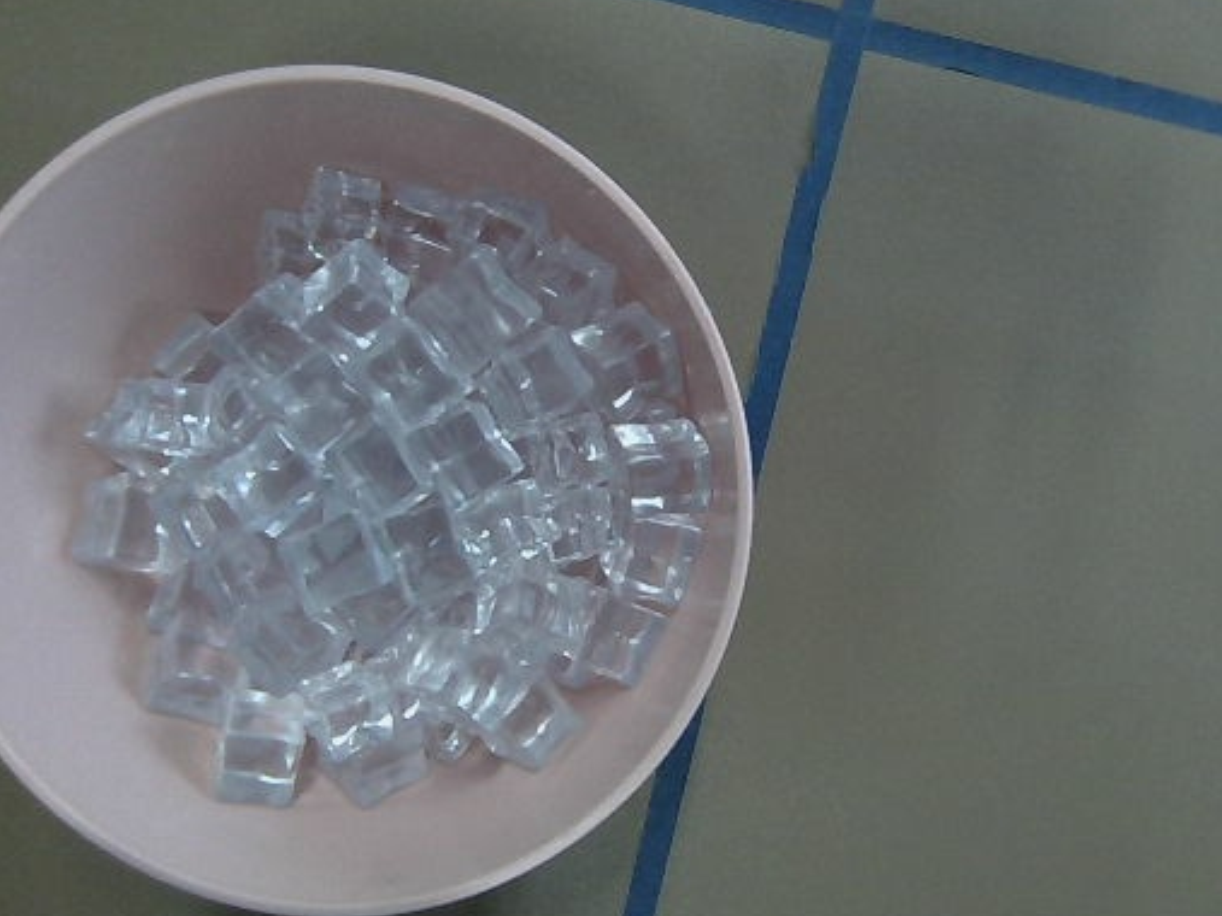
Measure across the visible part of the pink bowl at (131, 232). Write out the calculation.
True size ≈ 19.9 cm
Edge pixels: (354, 68), (354, 914)
Apparent size = 914 − 68 = 846 px
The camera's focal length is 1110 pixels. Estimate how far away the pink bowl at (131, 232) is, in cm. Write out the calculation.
Depth = focal length × true size / apparent size = 1110 × 19.9 / 846 = 26.1 cm
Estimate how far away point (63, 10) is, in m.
0.351
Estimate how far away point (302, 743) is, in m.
0.306
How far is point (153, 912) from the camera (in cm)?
36.5
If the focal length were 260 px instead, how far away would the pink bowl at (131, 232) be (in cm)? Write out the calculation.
Depth = focal length × true size / apparent size = 260 × 19.9 / 846 = 6.1 cm
